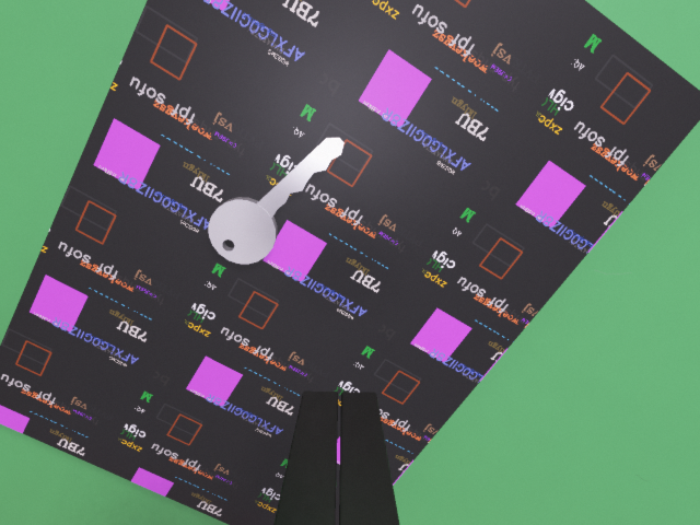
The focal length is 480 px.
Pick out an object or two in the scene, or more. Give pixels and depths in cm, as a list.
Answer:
- book (357, 255): 16.6 cm
- key (258, 217): 15.7 cm

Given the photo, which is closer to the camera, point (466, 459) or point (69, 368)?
point (69, 368)

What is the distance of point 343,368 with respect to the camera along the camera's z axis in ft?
0.59

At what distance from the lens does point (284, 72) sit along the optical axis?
0.477 ft

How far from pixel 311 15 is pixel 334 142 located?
36 mm

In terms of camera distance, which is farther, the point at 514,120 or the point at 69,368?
the point at 69,368

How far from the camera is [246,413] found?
0.618 ft

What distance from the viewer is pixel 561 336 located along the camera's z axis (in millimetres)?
194

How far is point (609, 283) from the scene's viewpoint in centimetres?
18.6

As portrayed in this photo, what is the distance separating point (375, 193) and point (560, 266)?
0.227 feet

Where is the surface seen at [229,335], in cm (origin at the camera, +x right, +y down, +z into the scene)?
(-4.4, 2.6, 17.6)

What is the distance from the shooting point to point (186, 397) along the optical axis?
7.31 inches

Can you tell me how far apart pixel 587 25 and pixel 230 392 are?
171 mm

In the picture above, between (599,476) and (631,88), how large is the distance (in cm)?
16.8

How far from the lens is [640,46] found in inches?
5.64

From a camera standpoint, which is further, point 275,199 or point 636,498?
point 636,498

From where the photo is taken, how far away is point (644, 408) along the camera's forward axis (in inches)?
8.12

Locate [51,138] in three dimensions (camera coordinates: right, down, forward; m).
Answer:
(-0.103, -0.043, 0.167)
